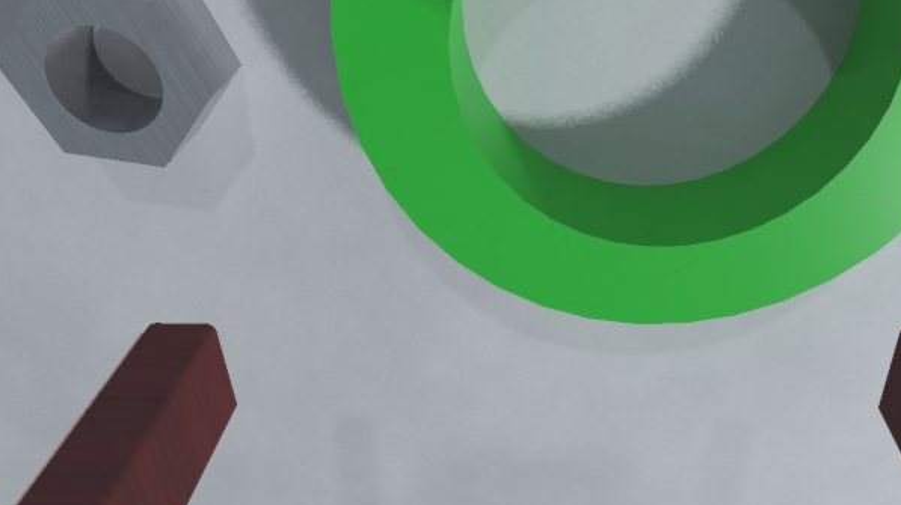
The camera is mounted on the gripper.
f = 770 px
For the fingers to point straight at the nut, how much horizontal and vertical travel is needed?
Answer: Needs 9.0 centimetres left and 1.3 centimetres up to point at the nut.
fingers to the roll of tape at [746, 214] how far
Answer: It measures 6.7 centimetres.
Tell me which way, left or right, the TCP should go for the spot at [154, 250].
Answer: I'd say left.
